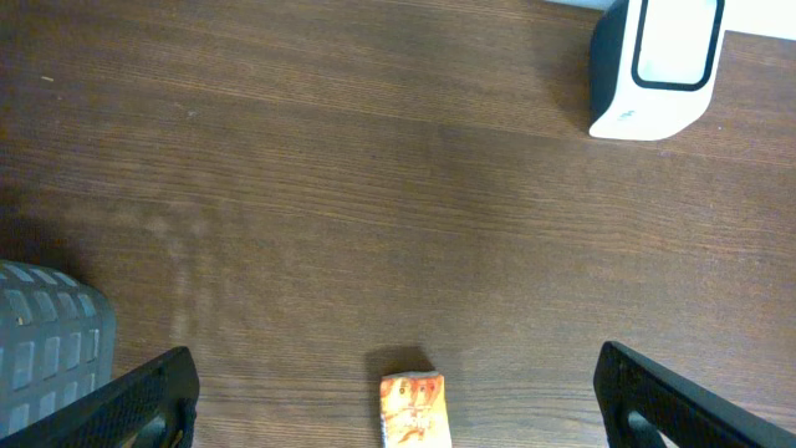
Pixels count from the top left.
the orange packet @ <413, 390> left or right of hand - right
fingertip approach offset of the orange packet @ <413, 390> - 16.6 centimeters
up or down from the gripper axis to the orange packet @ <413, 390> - down
